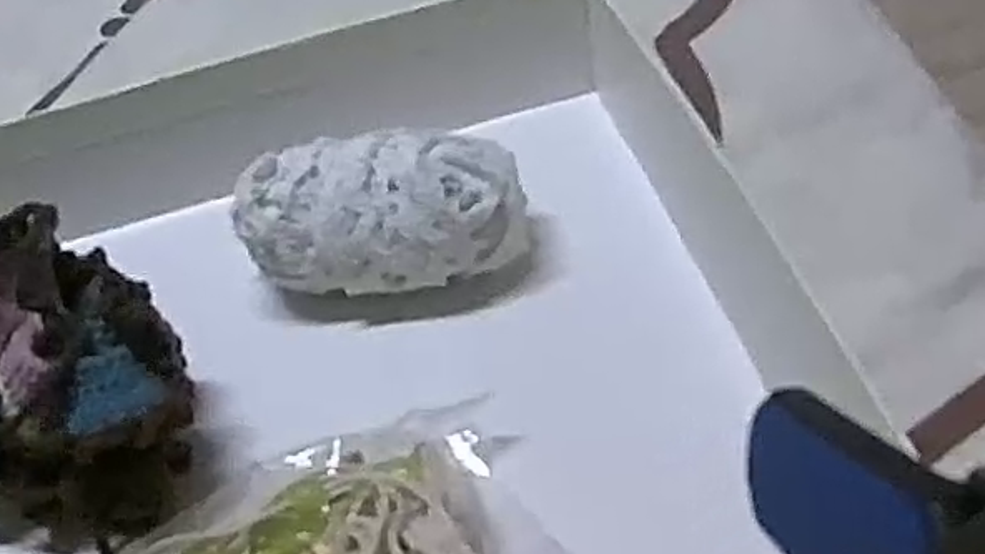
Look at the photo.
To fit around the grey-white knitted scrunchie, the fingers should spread four centimetres.
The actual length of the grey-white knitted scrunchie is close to eight centimetres.
